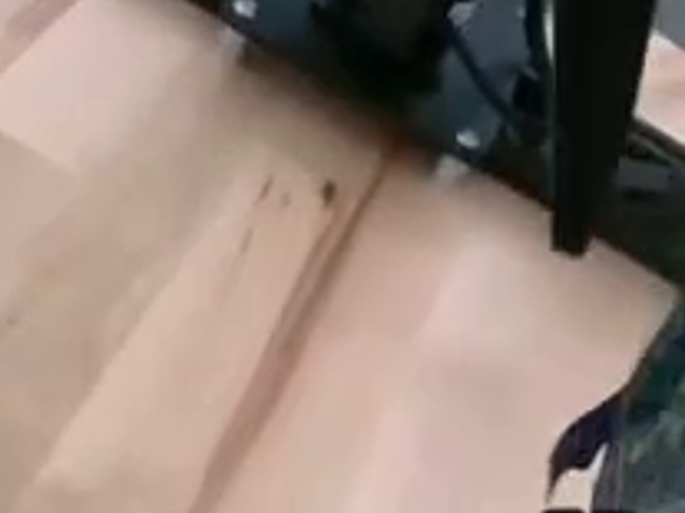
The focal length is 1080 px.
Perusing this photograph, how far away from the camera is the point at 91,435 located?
1.158 ft

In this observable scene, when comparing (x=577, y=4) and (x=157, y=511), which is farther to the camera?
(x=157, y=511)

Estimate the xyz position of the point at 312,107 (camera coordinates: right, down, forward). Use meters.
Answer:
(-0.011, -0.063, 0.481)

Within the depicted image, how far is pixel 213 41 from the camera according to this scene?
1.590 ft

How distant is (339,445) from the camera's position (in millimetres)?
382

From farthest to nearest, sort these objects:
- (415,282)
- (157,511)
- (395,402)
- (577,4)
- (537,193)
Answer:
(537,193), (415,282), (395,402), (157,511), (577,4)

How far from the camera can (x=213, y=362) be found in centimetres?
38.5

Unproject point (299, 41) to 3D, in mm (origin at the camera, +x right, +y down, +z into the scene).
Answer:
(-16, -89, 469)

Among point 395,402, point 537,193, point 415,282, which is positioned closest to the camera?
point 395,402

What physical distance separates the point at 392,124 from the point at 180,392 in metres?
0.175

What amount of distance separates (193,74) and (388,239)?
10.6 cm

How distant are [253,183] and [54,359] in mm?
116

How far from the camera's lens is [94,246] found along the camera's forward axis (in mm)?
398

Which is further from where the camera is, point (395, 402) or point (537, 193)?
point (537, 193)

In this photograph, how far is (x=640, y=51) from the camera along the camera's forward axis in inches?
4.18

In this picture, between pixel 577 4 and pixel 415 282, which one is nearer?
pixel 577 4

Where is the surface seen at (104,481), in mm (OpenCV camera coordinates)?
(-74, 71, 345)

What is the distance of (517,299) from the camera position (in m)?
0.455

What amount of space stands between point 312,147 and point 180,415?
0.480 feet

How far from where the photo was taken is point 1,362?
359mm

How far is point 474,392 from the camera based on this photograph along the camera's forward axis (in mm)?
416

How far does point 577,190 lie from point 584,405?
0.337 metres
